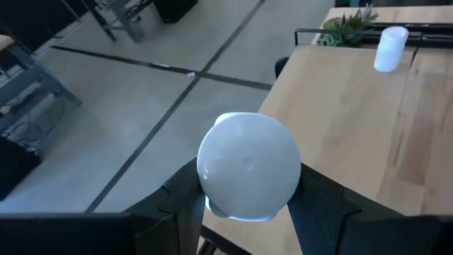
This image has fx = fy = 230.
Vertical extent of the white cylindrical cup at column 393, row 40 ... 5.4 centimeters
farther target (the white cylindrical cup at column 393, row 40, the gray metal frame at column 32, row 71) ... the gray metal frame
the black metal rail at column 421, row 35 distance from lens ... 56.7 centimeters
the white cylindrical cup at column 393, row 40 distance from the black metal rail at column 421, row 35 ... 35.3 centimeters
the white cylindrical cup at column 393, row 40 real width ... 3.6 centimeters
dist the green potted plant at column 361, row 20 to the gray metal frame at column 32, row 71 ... 280.6 centimeters
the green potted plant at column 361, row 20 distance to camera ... 54.5 centimeters
